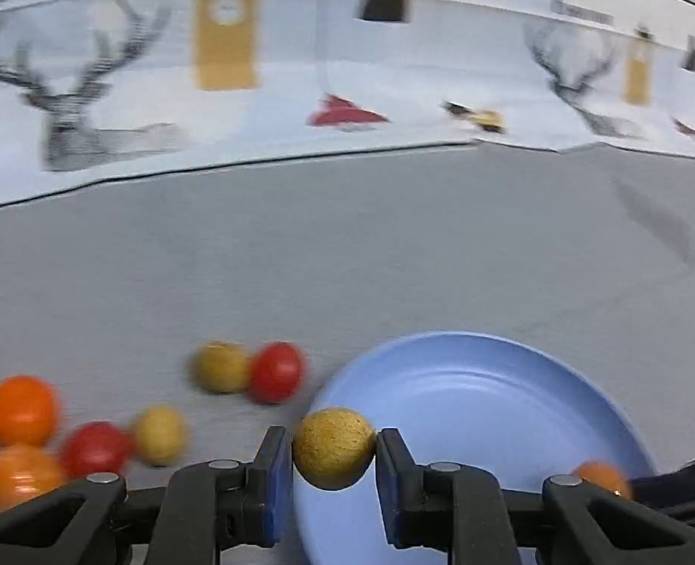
Query: Can you estimate how far the printed cloth at x=277, y=54 is from the blue plate at x=472, y=398?
Result: about 0.396 metres
Query: What's the spatial distance between the yellow fruit at x=334, y=448 and the tomato at x=277, y=372?
Result: about 0.154 metres
Query: Estimate how far the orange at x=23, y=409 lies from the surface at x=60, y=43 in the physical scene.
Result: about 0.365 metres
Query: Tell me the distance from the viewpoint to the surface at x=464, y=371.
Result: about 0.320 metres
Query: How far into the scene is the grey cloth at x=427, y=256, counting from the camera?
Result: about 0.404 metres
